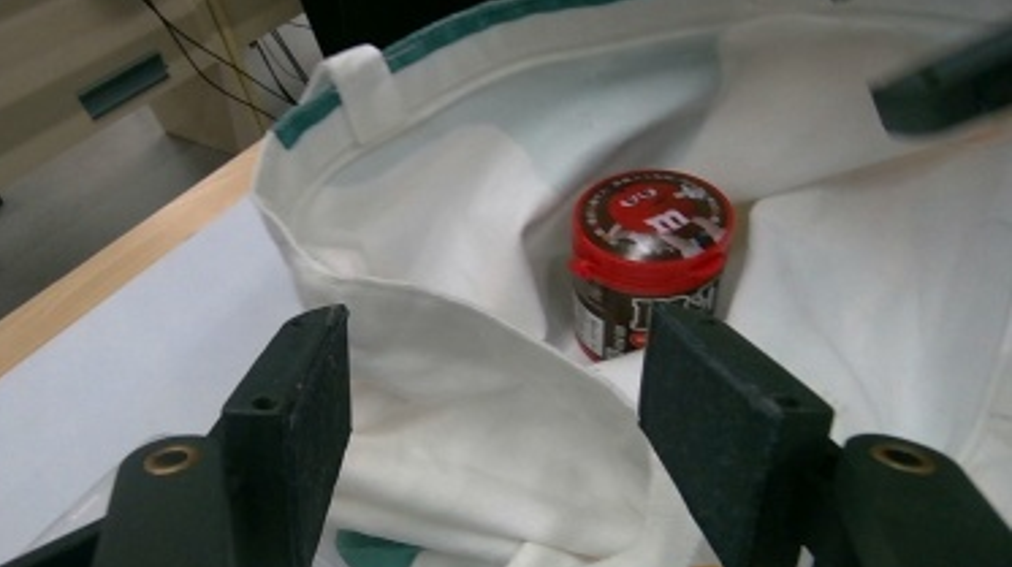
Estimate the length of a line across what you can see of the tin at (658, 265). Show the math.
Real size: about 5.8 cm
Endpoints: (571, 265), (723, 265)
Size in the image = 723 - 571 = 152 px
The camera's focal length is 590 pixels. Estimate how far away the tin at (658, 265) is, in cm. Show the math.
Depth = focal length * real size / size in the image = 590 * 5.8 / 152 = 22.5 cm
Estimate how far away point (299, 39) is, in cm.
168.4
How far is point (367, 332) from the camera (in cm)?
17.9
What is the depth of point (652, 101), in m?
0.26
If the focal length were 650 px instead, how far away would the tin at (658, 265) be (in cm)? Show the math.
Depth = focal length * real size / size in the image = 650 * 5.8 / 152 = 24.8 cm
